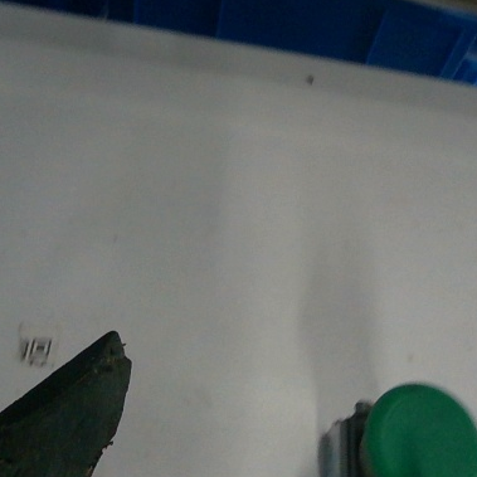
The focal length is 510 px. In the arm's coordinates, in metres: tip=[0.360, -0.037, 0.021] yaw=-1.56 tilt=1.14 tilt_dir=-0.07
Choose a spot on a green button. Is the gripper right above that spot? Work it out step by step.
Green button: at (419, 454)
Where the gripper would land: (260, 464)
Gap right in the picture ≈ 0.037 m
Gap up in the picture ≈ -0.008 m
Picture right, in the arm's axes = (cos(yaw), sin(yaw)) = (cos(-1.56), sin(-1.56)) = (0.011, -1.000)
Picture up, in the arm's axes = (-sin(yaw), cos(yaw)) = (1.000, 0.011)
Move = gap right * picture right + gap up * picture up = 0.037 * (0.011, -1.000) + (-0.008) * (1.000, 0.011) = (-0.008, -0.037) m
Target = tip + move = (0.360, -0.037) + (-0.008, -0.037) = (0.352, -0.074) m
Length of the move = sqrt((-0.008)^2 + (-0.037)^2) = 0.038 m
Lined up (within 0.02 m)? 0.038 >= 0.02, so no
